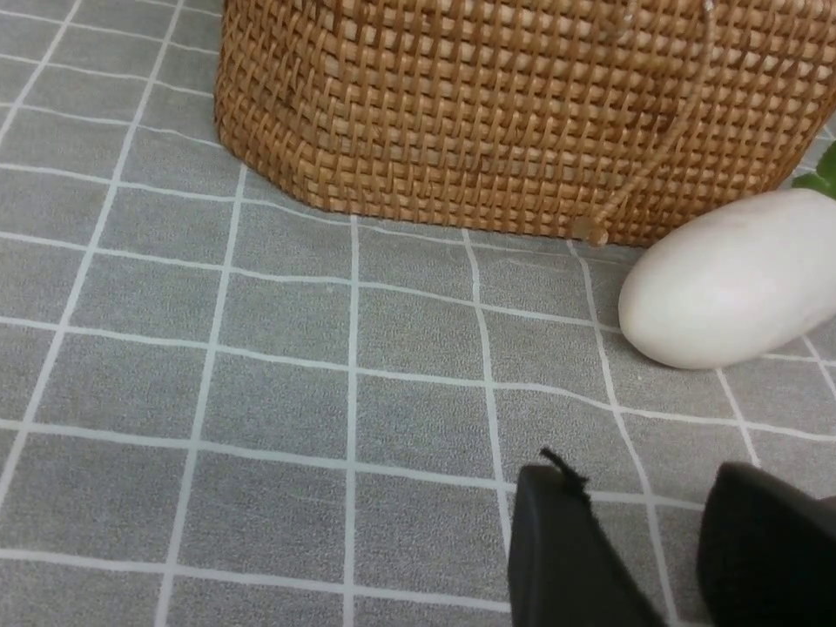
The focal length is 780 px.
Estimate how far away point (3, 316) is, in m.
0.255
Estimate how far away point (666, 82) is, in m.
0.294
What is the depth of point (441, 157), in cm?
31.2
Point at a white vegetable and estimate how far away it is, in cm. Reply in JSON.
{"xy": [758, 271], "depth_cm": 27.9}
